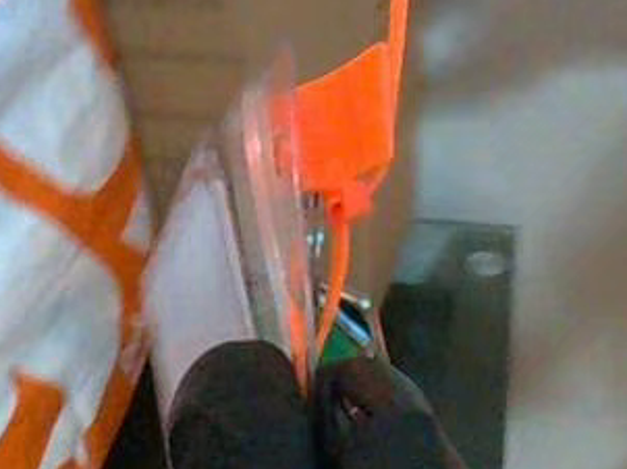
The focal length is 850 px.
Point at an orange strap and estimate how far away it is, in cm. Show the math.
Position in the image: (341, 148)
Opposite edges: (300, 140), (396, 149)
Apparent size = sqrt((396 - 300)**2 + (149 - 140)**2) = 96 px
Real size ~ 1.4 cm
Depth = focal length * real size / apparent size = 850 * 1.4 / 96 = 12.4 cm
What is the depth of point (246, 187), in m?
0.115
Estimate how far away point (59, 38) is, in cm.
36.5
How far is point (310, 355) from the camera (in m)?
0.104
